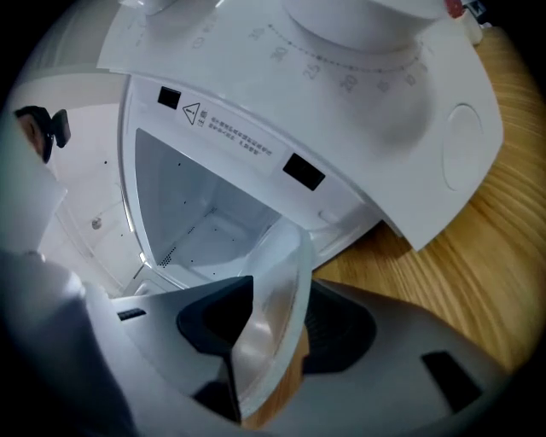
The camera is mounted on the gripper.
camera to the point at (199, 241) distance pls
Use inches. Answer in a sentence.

Along the camera's viewing axis, the point at (199, 241) is 12.4in out.

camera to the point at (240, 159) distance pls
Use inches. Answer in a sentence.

Along the camera's viewing axis, the point at (240, 159) is 2.8in out.

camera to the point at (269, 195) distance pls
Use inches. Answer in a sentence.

Along the camera's viewing axis, the point at (269, 195) is 3.2in out.

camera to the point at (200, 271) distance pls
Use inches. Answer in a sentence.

Along the camera's viewing axis, the point at (200, 271) is 10.5in out.

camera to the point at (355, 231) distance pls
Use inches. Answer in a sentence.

Along the camera's viewing axis, the point at (355, 231) is 3.3in out.

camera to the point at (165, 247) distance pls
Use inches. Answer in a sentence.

Along the camera's viewing axis, the point at (165, 247) is 8.7in out.

